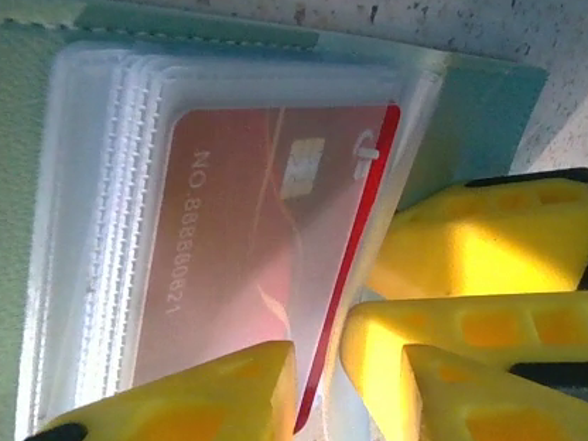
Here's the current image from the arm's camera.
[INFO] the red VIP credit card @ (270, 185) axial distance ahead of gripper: 1 centimetre
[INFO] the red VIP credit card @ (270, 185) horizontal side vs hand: Left
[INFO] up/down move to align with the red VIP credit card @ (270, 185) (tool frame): Up: 30 mm
